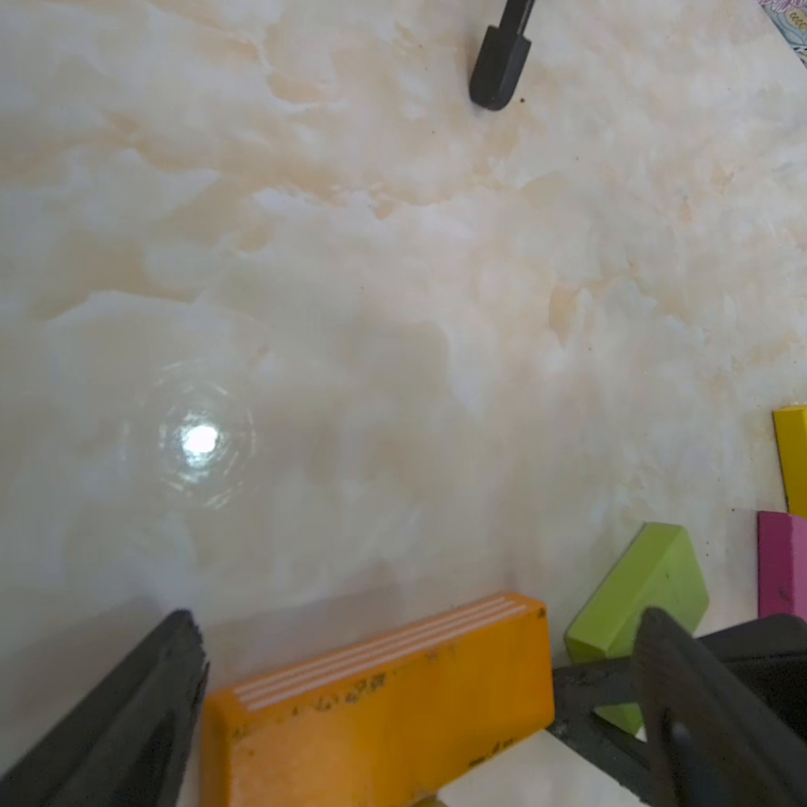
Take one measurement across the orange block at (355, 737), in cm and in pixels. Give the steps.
True size ≈ 8.3 cm
Opposite edges: (202, 790), (550, 670)
Apparent size = √((550 − 202)² + (790 − 670)²) = 368 px
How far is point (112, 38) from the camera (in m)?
0.109
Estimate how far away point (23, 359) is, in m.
0.093
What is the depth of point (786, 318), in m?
0.316
